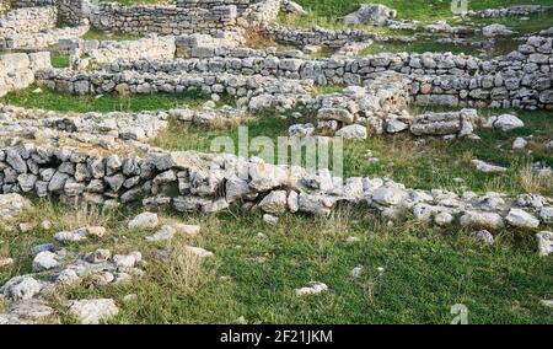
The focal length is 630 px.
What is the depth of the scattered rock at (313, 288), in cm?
643.9
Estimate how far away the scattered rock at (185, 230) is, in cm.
800.8
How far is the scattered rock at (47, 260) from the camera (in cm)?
717.2
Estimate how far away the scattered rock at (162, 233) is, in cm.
781.1
